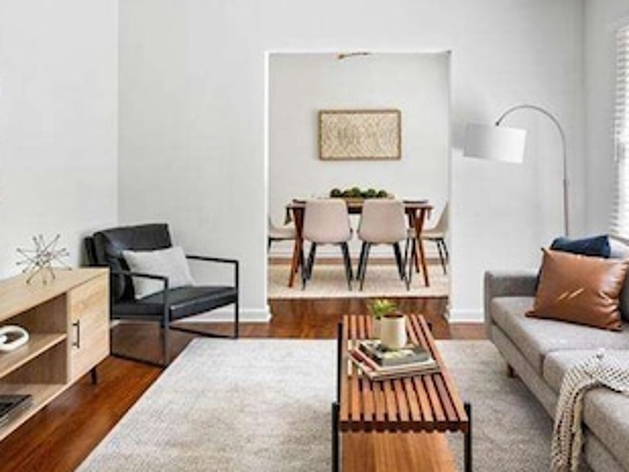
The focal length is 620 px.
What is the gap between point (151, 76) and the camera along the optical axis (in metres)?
4.84

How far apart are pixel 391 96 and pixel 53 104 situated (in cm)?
426

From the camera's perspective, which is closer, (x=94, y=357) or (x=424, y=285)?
(x=94, y=357)

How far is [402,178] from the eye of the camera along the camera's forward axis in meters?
7.35

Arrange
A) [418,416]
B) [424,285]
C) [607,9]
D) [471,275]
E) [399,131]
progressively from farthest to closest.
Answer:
[399,131] → [424,285] → [471,275] → [607,9] → [418,416]

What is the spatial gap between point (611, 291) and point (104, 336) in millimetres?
2751

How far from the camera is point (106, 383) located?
375cm

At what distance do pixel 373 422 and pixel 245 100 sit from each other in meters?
3.29

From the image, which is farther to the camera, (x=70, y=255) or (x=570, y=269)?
(x=70, y=255)

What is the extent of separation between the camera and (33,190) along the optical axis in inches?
146

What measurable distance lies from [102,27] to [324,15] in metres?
1.66

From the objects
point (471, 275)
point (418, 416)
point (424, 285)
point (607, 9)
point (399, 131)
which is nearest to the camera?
point (418, 416)

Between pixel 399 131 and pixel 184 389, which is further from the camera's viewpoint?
pixel 399 131

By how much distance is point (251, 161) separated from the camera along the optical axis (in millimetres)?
4881

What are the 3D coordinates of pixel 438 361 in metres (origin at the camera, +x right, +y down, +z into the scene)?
(0.51, 0.49, 2.58)

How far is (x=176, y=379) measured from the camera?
12.3 ft

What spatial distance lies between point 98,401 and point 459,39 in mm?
3524

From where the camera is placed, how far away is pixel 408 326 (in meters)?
3.09

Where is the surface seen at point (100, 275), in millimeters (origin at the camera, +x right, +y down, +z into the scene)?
(-1194, 204, 3632)

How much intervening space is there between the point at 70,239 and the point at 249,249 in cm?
132

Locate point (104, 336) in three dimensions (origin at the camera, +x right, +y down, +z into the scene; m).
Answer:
(-1.17, 0.54, 3.67)

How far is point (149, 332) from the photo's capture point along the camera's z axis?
482cm

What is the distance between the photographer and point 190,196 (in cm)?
495
